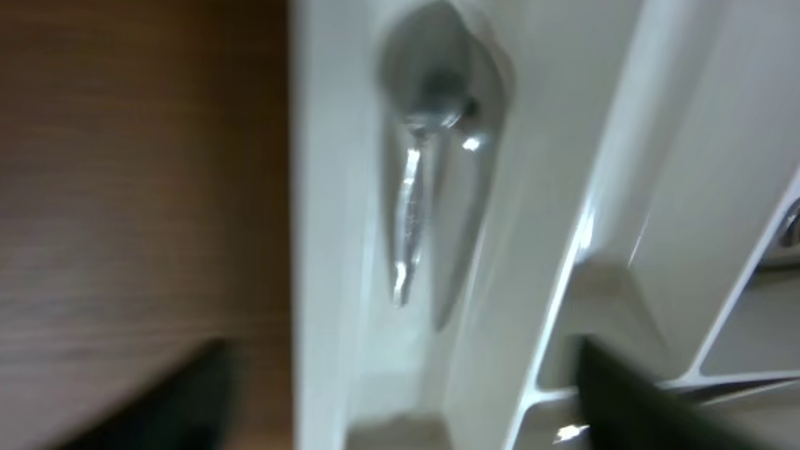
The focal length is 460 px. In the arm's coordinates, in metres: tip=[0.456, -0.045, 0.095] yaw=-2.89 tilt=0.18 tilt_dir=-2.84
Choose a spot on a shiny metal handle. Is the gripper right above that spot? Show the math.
Shiny metal handle: at (409, 206)
Where the gripper would land: (359, 175)
Error right in the image ≈ 0.022 m
Error up in the image ≈ -0.016 m
Image right, in the arm's axes = (cos(yaw), sin(yaw)) = (cos(-2.89), sin(-2.89)) = (-0.969, -0.249)
Image up, in the arm's axes = (-sin(yaw), cos(yaw)) = (0.249, -0.969)
Move = error right × image right + error up × image up = 0.022 × (-0.969, -0.249) + (-0.016) × (0.249, -0.969) = (-0.025, 0.010) m
Target = tip + move = (0.456, -0.045) + (-0.025, 0.010) = (0.431, -0.035) m
Distance to move = √((-0.025)² + 0.010²) = 0.027 m
Lined up (within 0.02 m)? 0.027 ≥ 0.02, so no
